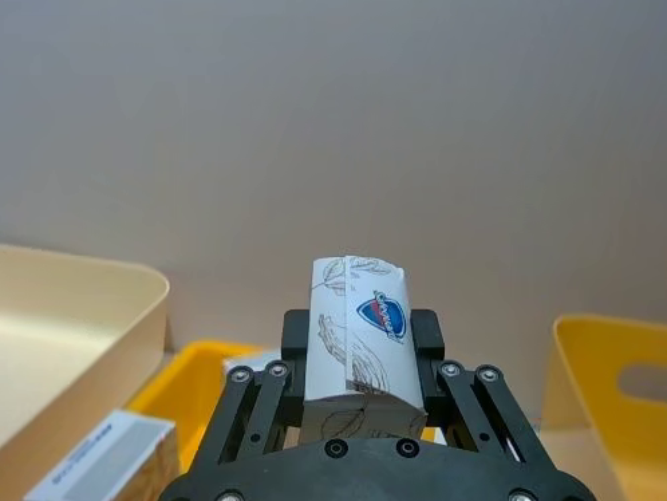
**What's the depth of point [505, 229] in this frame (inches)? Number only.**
15.6

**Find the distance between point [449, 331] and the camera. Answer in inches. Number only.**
17.1

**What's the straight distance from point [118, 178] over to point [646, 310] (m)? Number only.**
0.440

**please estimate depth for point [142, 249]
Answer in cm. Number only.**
47.9

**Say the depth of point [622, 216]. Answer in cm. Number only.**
37.4

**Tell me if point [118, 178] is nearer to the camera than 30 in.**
yes

